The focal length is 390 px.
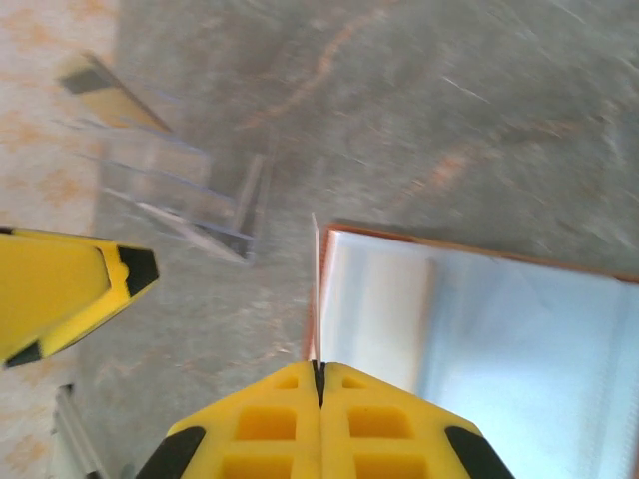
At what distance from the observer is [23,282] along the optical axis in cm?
10.1

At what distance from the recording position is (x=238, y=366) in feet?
0.917

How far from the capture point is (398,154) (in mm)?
195

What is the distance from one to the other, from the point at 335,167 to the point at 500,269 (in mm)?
111

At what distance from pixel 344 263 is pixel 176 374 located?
23.1cm

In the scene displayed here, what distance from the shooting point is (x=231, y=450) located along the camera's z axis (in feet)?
0.190

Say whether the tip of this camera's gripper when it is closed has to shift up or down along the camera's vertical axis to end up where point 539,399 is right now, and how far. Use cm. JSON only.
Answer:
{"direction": "down", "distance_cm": 2.2}

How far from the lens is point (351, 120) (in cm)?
21.9

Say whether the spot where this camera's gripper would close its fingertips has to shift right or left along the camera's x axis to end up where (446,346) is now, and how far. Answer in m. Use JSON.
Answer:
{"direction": "right", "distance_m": 0.050}

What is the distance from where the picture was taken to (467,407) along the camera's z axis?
15.1cm

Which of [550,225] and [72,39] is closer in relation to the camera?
[550,225]

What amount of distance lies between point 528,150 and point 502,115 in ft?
0.063

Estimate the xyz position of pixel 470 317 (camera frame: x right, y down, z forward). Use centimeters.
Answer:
(5.8, 3.2, 15.3)

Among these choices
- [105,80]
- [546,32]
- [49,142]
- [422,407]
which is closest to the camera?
[422,407]

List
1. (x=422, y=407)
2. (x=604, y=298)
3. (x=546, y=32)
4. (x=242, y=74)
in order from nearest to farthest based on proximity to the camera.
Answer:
(x=422, y=407) → (x=604, y=298) → (x=546, y=32) → (x=242, y=74)

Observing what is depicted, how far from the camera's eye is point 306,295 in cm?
23.6

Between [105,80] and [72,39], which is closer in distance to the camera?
[105,80]

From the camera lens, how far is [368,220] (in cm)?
20.6

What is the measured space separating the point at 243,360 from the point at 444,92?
215mm

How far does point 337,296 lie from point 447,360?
0.065 meters

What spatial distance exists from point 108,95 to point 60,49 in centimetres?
49.4

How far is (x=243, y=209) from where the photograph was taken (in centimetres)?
28.8

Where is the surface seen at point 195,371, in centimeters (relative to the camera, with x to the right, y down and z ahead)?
(-10.7, 11.2, 32.2)

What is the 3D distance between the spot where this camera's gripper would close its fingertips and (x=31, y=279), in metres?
0.082

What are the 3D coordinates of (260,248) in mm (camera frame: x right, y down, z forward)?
(-44, 9, 271)

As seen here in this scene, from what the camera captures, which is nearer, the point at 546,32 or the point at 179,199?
the point at 546,32

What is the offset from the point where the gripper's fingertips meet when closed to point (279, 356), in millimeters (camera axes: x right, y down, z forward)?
(-29, 42, 156)
